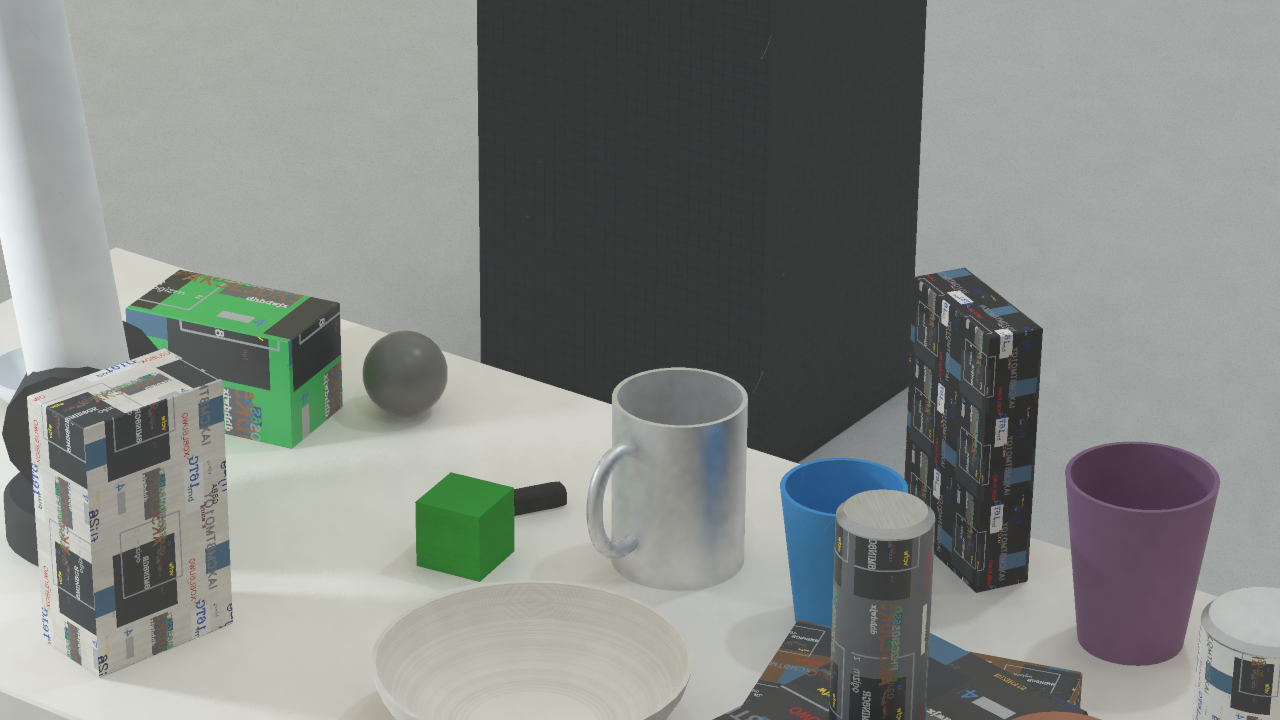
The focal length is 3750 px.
The direct distance between the ball near x=405, y=373 and the box near x=131, y=510 works out to 0.34 m.
The distance from the camera to the mug near x=674, y=480 is 2.25 m.
Measured from the camera, the farther of the spot at pixel x=1279, y=420 and the ball near x=405, y=373 is the spot at pixel x=1279, y=420.
Taking depth into account, the spot at pixel x=176, y=542 and the mug near x=674, y=480 are 0.30 m apart.
